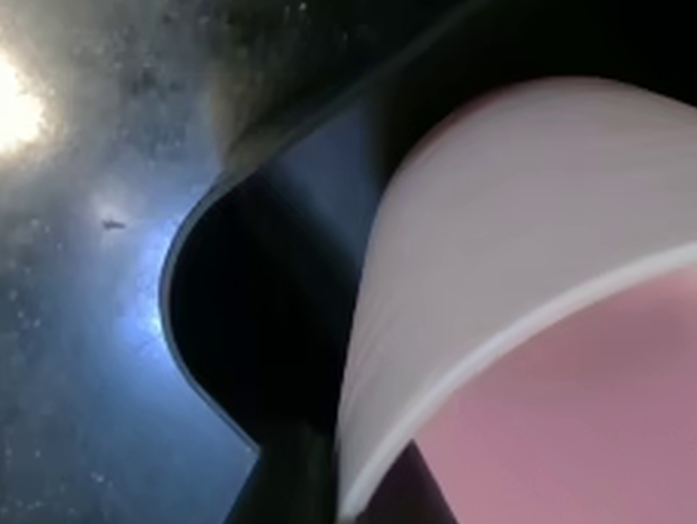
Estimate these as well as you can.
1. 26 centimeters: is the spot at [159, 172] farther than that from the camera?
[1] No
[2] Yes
1
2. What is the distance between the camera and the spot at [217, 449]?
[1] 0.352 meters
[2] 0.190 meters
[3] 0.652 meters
2
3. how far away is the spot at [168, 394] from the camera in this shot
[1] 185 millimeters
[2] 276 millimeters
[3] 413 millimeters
1
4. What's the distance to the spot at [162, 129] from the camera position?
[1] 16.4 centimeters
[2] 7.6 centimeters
1
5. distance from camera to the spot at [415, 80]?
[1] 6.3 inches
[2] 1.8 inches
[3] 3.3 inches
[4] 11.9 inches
1
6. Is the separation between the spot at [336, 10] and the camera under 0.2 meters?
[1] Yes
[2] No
1
